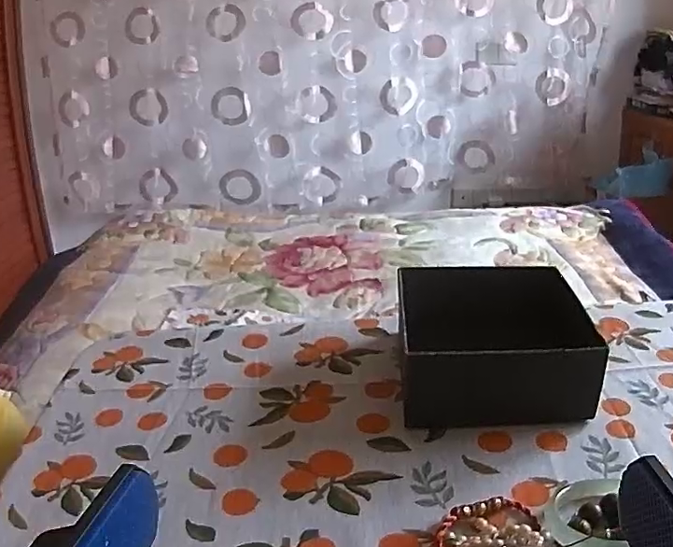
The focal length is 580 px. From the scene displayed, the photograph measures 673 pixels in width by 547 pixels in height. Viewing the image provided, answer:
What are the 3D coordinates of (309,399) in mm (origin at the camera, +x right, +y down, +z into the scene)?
(-19, 86, 388)

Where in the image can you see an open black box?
[498,343]

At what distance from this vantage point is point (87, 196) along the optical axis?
2.213 meters

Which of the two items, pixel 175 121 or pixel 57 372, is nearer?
pixel 57 372

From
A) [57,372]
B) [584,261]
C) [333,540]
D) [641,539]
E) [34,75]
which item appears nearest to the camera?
[641,539]

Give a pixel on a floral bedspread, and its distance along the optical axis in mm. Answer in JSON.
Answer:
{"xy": [316, 252], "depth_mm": 1343}

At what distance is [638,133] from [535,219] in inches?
40.03

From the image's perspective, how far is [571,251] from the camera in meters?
1.298

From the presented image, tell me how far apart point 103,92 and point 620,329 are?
2136 millimetres

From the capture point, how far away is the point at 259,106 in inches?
83.91

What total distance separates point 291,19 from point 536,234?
1.252 metres

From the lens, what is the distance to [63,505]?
297 mm

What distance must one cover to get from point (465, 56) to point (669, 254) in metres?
1.215

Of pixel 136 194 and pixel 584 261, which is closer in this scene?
pixel 584 261

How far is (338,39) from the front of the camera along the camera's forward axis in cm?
204.5

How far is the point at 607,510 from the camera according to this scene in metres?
0.258

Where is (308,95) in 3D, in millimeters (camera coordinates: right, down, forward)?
(-114, -679, 2124)

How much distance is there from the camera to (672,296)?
1.071m

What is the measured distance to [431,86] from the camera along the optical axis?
2132mm
